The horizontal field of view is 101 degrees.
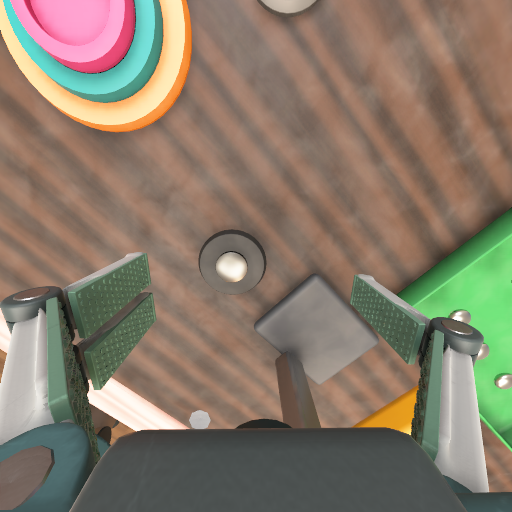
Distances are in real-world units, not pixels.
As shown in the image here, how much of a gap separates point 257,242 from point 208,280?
81 mm

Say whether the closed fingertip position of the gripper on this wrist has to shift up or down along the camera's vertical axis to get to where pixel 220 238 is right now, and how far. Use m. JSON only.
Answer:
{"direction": "up", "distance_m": 0.048}

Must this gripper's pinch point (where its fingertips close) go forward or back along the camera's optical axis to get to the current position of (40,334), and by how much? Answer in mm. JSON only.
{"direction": "back", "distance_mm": 104}

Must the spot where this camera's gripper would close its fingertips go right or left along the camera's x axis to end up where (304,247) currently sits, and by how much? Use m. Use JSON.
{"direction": "right", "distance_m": 0.066}

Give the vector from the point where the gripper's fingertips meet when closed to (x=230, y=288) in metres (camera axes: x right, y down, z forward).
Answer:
(-0.031, 0.016, 0.105)

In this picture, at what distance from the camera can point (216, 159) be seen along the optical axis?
0.245 m

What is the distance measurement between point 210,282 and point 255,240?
0.081 m

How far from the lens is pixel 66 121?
23.1 centimetres

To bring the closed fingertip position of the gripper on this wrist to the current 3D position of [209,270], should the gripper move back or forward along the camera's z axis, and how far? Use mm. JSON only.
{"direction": "forward", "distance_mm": 96}

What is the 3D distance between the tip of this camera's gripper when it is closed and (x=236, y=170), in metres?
0.150

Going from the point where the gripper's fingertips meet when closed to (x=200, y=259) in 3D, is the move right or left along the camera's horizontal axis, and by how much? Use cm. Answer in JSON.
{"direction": "left", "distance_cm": 6.8}

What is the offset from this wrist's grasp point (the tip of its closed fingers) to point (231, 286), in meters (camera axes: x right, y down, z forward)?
(-0.030, 0.013, 0.103)

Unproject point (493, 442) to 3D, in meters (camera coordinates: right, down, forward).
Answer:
(0.447, 0.351, 0.396)

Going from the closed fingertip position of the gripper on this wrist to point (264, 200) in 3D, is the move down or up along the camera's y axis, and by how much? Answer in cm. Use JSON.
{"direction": "up", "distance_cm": 9.5}

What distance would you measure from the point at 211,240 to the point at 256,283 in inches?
3.18

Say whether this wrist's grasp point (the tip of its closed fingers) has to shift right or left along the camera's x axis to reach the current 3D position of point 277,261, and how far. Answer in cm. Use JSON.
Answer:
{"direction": "right", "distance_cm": 3.1}

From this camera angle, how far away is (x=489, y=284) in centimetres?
29.5

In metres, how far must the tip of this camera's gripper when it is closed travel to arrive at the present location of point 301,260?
0.128

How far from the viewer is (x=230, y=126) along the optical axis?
23.5 cm

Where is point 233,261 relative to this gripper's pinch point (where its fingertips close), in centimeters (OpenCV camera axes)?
(-2.5, -2.0, 8.3)
